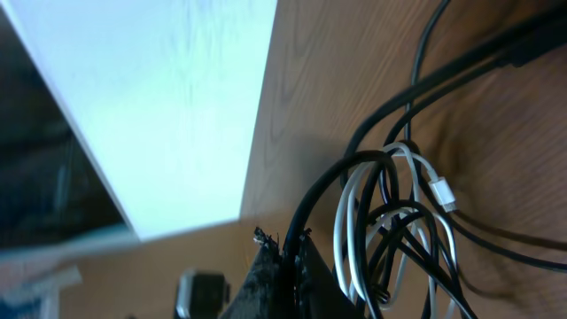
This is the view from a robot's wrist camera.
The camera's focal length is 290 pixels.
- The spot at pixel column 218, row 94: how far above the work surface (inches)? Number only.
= 3.5
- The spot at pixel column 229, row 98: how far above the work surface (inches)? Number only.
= 2.6
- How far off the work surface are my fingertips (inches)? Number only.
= 6.3
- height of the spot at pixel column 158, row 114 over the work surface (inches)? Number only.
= 8.1
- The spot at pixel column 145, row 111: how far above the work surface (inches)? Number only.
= 9.0
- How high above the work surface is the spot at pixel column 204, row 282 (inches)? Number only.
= 7.0
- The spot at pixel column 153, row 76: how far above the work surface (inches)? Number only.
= 7.9
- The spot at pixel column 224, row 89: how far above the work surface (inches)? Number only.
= 3.0
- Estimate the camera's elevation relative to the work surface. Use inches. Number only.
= 7.4
